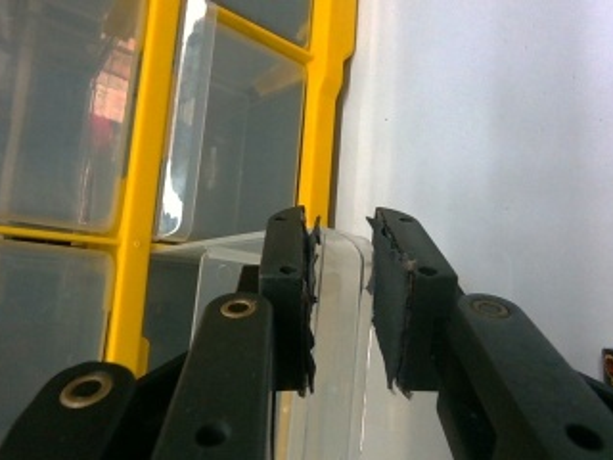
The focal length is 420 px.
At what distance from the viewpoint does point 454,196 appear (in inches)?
7.54

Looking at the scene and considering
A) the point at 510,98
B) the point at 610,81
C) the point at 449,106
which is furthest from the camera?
the point at 449,106

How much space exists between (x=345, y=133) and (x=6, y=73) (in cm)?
16.9

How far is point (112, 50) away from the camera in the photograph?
17.8 centimetres

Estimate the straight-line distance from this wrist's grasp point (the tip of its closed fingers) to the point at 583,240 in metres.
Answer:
0.098

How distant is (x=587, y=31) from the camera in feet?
0.516

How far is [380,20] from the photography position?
0.794 ft

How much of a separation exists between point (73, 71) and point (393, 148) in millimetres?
153

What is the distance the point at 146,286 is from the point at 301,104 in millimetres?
136

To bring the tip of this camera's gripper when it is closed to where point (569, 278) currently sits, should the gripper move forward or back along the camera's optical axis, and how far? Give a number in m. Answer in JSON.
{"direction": "forward", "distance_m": 0.038}

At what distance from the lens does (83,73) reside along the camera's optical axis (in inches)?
6.70

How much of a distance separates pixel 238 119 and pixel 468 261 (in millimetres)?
132

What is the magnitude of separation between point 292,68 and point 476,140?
0.115 m

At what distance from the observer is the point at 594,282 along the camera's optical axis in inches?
5.73

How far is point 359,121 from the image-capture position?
0.245 meters

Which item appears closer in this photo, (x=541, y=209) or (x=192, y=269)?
(x=541, y=209)

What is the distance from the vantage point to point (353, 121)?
24.8cm

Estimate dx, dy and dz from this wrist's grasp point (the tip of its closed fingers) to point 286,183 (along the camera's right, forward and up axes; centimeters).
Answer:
(-1.9, 12.1, 3.4)

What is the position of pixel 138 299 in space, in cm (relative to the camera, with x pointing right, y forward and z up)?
(-7.1, 17.4, -3.0)

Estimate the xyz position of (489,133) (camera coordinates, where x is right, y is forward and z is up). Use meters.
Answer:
(0.080, 0.182, 0.042)

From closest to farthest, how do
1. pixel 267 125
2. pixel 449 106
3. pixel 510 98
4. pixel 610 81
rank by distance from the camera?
1. pixel 610 81
2. pixel 510 98
3. pixel 449 106
4. pixel 267 125

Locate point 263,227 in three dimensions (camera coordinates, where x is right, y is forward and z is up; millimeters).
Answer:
(-23, 222, 2)

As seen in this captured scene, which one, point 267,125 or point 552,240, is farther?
point 267,125

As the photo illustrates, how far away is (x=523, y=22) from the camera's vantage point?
176 mm

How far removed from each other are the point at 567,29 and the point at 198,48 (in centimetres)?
15.5

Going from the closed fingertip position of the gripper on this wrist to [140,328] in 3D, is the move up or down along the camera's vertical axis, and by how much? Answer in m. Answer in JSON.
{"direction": "down", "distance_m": 0.034}
